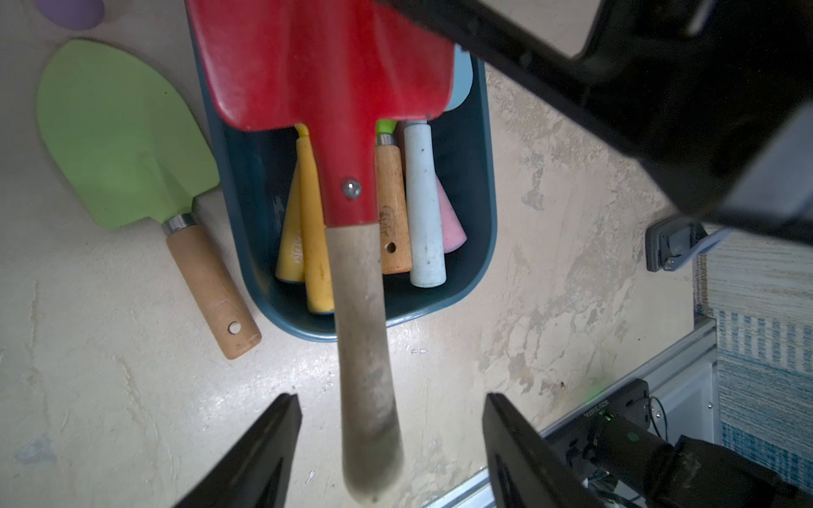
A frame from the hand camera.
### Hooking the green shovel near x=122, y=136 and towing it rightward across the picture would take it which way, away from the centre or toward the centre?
Toward the centre

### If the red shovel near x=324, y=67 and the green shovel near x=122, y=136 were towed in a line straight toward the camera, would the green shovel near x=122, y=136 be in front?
No

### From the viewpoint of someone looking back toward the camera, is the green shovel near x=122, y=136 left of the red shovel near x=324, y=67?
No

